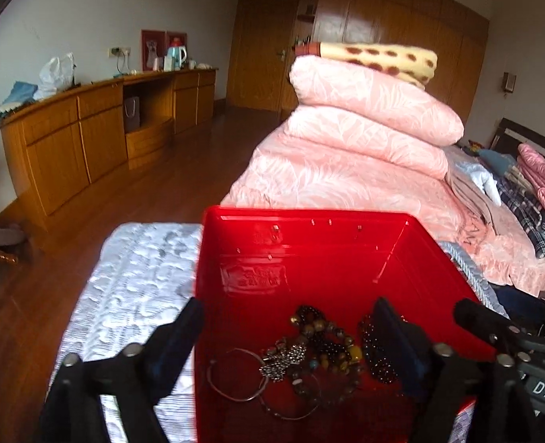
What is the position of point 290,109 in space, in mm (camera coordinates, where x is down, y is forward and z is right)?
(-1742, 3512, 257)

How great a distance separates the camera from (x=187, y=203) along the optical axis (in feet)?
4.342

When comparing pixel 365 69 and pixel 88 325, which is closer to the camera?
pixel 88 325

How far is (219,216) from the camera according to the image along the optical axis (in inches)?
9.57

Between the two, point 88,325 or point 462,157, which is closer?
point 88,325

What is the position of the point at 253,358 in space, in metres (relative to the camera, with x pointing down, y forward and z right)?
(0.111, 0.178, -0.017)

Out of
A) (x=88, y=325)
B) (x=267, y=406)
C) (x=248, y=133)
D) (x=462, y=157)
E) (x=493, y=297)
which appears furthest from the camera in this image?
(x=248, y=133)

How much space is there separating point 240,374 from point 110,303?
0.149 metres

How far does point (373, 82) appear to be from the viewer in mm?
664

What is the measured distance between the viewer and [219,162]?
179.9 centimetres

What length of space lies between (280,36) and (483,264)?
378.4cm

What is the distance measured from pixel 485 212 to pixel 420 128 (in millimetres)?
371

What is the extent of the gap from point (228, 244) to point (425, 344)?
223 mm

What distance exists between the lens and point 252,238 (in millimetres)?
267

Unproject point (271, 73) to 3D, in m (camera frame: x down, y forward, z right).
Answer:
(-2.279, 3.287, -0.051)

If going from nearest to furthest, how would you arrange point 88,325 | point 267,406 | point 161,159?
point 267,406 → point 88,325 → point 161,159

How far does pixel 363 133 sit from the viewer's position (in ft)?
2.485

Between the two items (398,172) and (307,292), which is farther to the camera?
(398,172)

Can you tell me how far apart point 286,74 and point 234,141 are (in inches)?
74.31

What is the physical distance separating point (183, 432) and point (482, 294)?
411 millimetres

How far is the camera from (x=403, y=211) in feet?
2.101

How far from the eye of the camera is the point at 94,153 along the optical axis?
116.7 cm

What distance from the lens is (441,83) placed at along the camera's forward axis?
2274 mm
